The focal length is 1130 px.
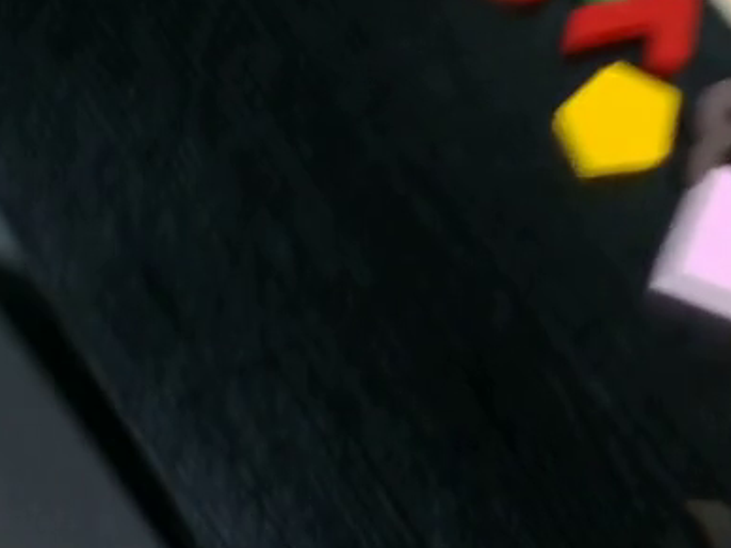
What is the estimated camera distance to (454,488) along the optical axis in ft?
1.186

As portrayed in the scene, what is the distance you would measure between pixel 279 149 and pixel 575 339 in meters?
0.116

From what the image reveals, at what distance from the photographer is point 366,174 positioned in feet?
1.258

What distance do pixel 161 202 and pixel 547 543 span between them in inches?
6.57

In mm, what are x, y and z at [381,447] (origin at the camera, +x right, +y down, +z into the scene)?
(5, 55, 365)

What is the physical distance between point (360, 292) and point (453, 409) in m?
0.048

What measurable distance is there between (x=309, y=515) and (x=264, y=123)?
13.2cm

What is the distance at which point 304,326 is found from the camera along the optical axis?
14.68 inches

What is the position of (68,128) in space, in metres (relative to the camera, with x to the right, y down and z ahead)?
(-0.102, -0.050, 0.388)

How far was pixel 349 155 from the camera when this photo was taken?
385 millimetres

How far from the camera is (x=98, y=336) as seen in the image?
14.72 inches

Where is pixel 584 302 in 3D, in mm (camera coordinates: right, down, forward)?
(70, 9, 372)

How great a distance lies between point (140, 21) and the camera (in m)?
0.395

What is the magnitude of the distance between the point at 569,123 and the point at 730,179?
0.053 m

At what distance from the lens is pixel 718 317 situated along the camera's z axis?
1.214 ft

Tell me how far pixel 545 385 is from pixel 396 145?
0.305ft

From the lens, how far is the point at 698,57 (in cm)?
38.7

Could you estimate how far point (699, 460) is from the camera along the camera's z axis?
0.362 meters
